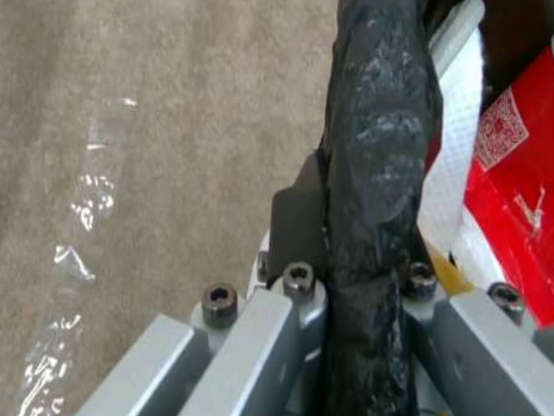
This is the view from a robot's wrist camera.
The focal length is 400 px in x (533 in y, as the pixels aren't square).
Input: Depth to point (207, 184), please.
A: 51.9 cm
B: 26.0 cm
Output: A
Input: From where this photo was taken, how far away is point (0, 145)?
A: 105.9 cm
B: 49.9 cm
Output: B
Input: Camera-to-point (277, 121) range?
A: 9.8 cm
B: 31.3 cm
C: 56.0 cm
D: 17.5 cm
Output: C
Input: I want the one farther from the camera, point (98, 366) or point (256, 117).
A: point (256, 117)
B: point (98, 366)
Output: A
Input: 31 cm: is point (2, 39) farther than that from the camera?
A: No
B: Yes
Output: B
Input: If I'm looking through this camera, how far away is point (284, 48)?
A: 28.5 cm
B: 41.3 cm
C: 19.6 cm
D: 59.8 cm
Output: D
